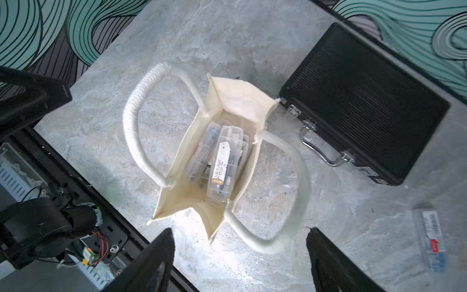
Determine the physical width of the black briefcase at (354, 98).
303 millimeters
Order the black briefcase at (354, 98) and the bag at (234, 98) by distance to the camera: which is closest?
The bag
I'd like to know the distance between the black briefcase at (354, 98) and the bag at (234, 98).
263 millimeters
